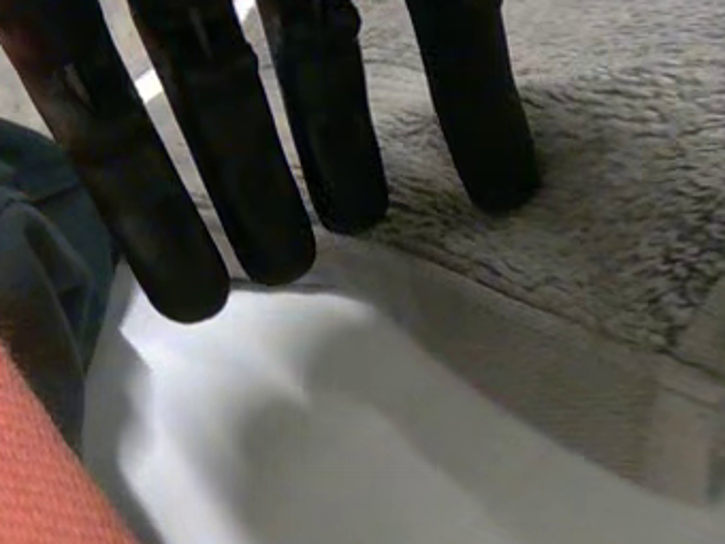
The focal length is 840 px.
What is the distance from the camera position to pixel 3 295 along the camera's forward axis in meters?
0.161

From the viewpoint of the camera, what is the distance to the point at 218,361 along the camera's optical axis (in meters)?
0.193

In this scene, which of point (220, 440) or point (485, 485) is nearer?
point (485, 485)

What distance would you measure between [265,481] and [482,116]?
0.078 m

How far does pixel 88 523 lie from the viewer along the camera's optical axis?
9.0cm

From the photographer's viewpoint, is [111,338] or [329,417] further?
[111,338]

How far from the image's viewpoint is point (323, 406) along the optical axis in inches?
6.27

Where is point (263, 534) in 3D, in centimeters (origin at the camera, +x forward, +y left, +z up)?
(14.1, 1.7, -4.5)

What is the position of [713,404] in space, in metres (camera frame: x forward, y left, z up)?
(0.104, -0.046, -0.017)

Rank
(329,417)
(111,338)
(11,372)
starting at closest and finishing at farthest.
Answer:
(11,372), (329,417), (111,338)

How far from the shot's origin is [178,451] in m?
0.176

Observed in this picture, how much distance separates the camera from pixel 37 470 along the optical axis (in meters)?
0.092

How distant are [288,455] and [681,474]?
0.246 feet

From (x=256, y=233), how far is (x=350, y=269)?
4.7 cm

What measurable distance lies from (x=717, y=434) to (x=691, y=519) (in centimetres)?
1.2

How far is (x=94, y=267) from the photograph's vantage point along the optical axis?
0.816ft

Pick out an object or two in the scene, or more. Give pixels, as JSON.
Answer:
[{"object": "towel", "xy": [608, 248]}]

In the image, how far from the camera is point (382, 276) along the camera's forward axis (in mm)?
173
